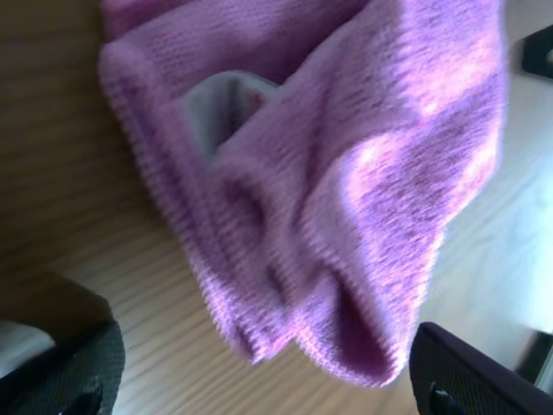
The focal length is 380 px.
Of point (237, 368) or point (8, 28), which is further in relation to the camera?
point (237, 368)

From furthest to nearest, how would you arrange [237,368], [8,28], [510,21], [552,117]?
1. [552,117]
2. [510,21]
3. [237,368]
4. [8,28]

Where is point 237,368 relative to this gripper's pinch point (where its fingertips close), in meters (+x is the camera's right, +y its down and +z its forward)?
(-0.010, 0.024, 0.038)

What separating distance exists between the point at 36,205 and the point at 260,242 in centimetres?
5.1

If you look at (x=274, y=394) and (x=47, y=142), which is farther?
(x=274, y=394)

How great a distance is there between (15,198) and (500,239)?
357 millimetres

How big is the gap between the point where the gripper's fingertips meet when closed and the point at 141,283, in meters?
0.037

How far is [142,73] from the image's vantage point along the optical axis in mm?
82

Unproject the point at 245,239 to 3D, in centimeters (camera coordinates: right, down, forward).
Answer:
(-0.7, 0.7, 8.7)

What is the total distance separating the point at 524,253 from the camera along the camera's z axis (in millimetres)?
396

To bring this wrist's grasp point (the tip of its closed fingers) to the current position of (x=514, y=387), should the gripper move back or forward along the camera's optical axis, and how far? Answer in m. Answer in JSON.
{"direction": "back", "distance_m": 0.032}

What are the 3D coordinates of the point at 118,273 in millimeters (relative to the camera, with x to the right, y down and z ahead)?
(-42, 18, 97)

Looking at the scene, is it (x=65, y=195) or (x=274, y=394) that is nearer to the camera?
(x=65, y=195)

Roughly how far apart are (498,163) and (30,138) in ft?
1.028

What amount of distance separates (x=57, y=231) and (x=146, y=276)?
27 mm

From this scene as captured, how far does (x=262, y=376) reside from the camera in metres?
0.143

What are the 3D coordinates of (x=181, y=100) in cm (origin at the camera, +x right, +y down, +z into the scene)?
(-2.2, -2.5, 8.6)

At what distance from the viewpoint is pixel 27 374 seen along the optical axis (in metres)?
0.063

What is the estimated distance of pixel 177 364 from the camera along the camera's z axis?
11.5 centimetres

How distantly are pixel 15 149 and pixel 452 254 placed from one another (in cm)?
25.4

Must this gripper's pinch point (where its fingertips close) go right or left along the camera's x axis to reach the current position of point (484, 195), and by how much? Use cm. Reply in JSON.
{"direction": "right", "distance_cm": 16.0}

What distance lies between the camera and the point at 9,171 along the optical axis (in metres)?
0.077

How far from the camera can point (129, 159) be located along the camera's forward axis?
9.5cm

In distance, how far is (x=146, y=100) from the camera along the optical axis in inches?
3.31

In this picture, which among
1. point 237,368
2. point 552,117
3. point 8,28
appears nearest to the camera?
point 8,28

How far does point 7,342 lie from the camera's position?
82mm

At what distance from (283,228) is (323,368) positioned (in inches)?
4.30
